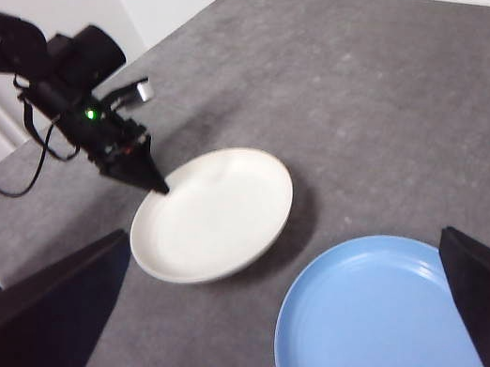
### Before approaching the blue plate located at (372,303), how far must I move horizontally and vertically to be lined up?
Needs 85 millimeters to the right and 226 millimeters down to point at the blue plate located at (372,303).

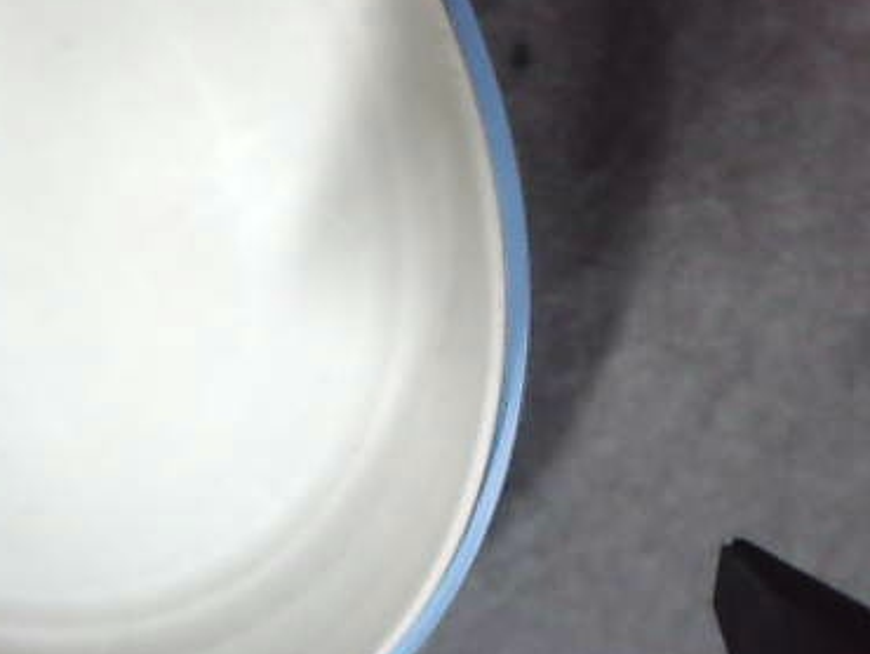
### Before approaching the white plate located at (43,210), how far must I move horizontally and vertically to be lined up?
Needs 51 millimeters to the left and 22 millimeters up to point at the white plate located at (43,210).

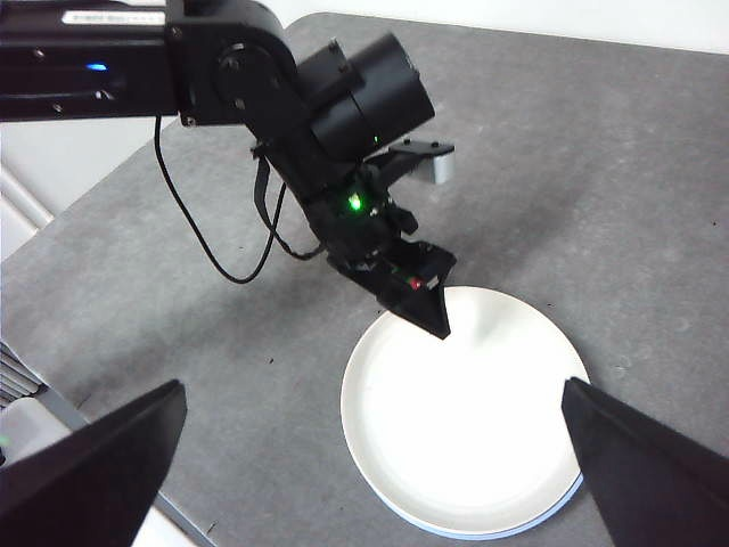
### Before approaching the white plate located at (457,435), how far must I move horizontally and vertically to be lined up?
Needs 70 millimeters to the right and 213 millimeters down to point at the white plate located at (457,435).

